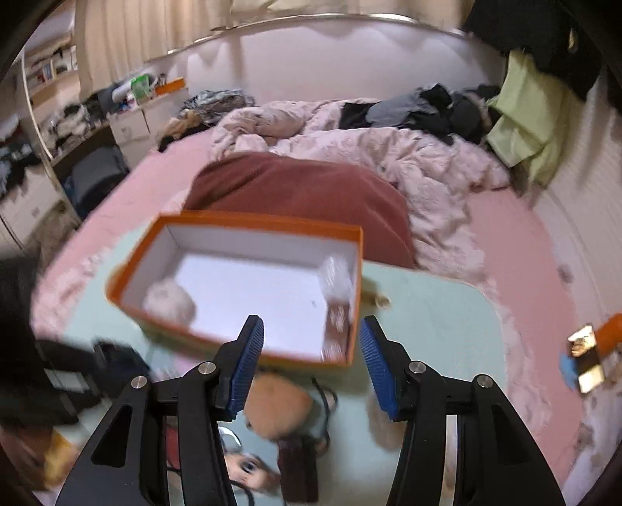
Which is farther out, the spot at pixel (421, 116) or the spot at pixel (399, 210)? The spot at pixel (421, 116).
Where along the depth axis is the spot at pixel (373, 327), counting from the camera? 9.8cm.
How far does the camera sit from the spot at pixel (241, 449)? 15.5cm.
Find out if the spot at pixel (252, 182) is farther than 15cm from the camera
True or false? True.
